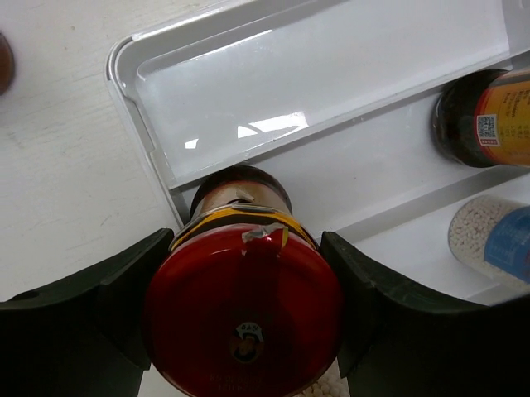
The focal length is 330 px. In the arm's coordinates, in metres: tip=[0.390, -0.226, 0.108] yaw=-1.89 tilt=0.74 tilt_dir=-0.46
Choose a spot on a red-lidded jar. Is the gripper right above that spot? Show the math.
Red-lidded jar: pixel (245, 301)
Where the gripper would land: (247, 238)
Offset right in the image ≈ -0.005 m
Offset up in the image ≈ -0.003 m
Image right, in the arm's axes = (cos(yaw), sin(yaw)) = (cos(-1.89), sin(-1.89)) = (-0.314, -0.949)
Image up, in the arm's axes = (-sin(yaw), cos(yaw)) = (0.949, -0.314)
Move = offset right × image right + offset up × image up = -0.005 × (-0.314, -0.949) + (-0.003) × (0.949, -0.314) = (-0.001, 0.006) m
Target = tip + move = (0.390, -0.226) + (-0.001, 0.006) = (0.389, -0.220) m
Distance to move = √((-0.001)² + 0.006²) = 0.006 m
Lined up (within 0.02 m)? 0.006 < 0.02, so yes
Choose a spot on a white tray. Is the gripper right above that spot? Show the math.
White tray: pixel (233, 83)
Where the gripper would land: (247, 238)
Offset right in the image ≈ -0.002 m
Offset up in the image ≈ 0.085 m
Image right, in the arm's axes = (cos(yaw), sin(yaw)) = (cos(-1.89), sin(-1.89)) = (-0.314, -0.949)
Image up, in the arm's axes = (-sin(yaw), cos(yaw)) = (0.949, -0.314)
Move = offset right × image right + offset up × image up = -0.002 × (-0.314, -0.949) + 0.085 × (0.949, -0.314) = (0.081, -0.025) m
Target = tip + move = (0.390, -0.226) + (0.081, -0.025) = (0.471, -0.251) m
Distance to move = √(0.081² + (-0.025)²) = 0.085 m
Lined up (within 0.02 m)? 0.085 ≥ 0.02, so no
